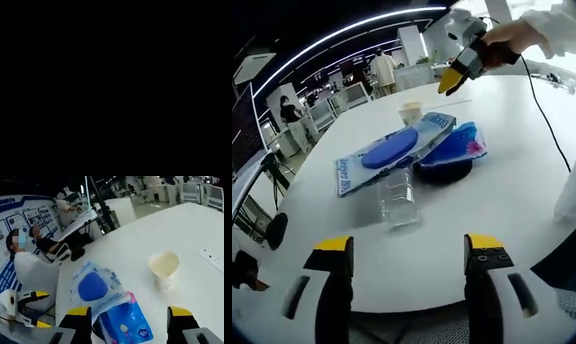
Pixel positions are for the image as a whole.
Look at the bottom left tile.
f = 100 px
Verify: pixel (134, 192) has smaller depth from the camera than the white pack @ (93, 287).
no

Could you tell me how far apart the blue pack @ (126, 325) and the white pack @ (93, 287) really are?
around 11.7 cm

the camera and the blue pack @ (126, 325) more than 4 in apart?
yes

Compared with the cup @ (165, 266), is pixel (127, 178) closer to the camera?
no

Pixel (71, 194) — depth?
around 365.3 cm

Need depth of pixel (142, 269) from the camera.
around 30.3 cm

